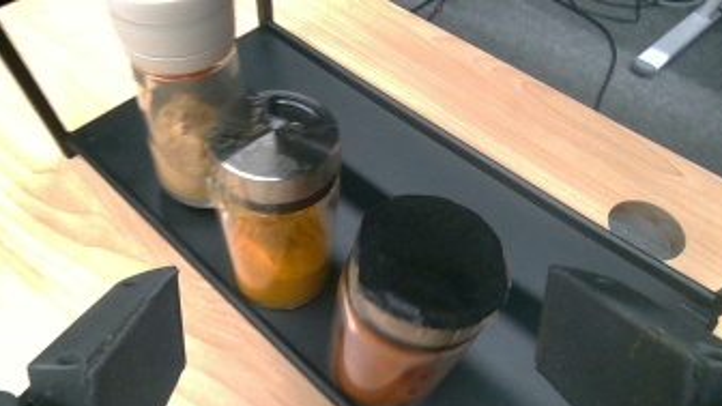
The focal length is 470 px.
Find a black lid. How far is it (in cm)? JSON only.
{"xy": [430, 263], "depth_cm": 15.4}
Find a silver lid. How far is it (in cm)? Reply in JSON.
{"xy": [276, 149], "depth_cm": 18.0}
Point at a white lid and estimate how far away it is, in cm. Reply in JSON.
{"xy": [175, 33], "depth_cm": 20.3}
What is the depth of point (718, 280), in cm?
28.9
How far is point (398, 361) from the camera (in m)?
0.171
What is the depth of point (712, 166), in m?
1.306
